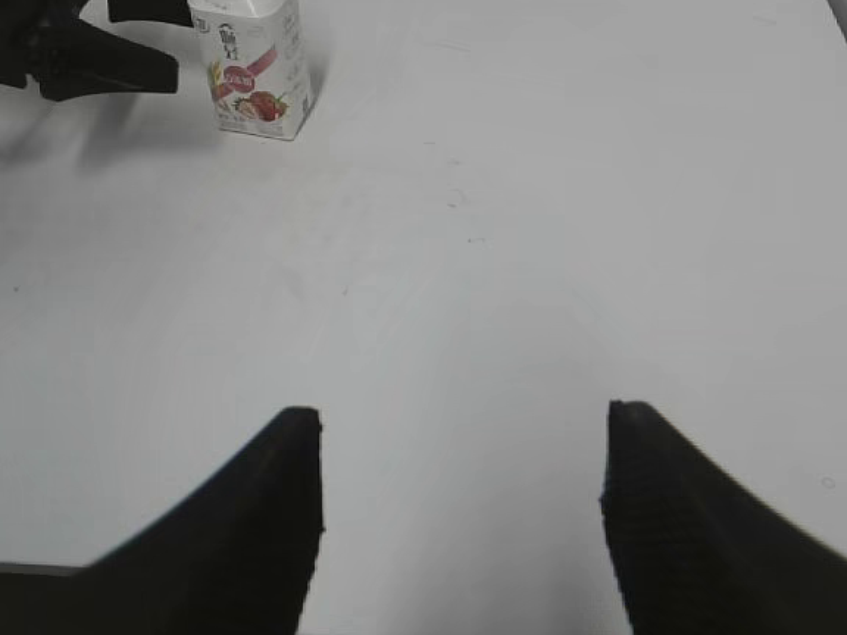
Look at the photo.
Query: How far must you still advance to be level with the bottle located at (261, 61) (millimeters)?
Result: The axial distance from the jaws to the bottle located at (261, 61) is 373 millimeters.
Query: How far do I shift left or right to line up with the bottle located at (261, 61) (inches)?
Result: Relative to the jaws, the side-to-side position of the bottle located at (261, 61) is 4.7 inches to the left.
